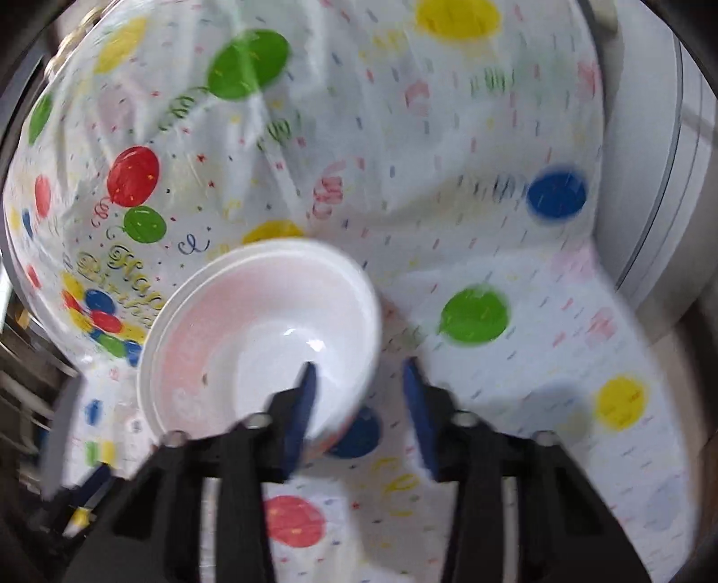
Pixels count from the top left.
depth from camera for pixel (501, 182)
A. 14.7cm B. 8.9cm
A
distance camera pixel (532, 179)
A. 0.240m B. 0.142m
B
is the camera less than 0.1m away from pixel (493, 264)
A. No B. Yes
A
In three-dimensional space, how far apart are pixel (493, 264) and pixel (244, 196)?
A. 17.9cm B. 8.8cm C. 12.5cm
A
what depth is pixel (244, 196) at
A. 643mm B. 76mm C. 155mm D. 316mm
C
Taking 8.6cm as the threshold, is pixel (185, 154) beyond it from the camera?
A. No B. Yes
B
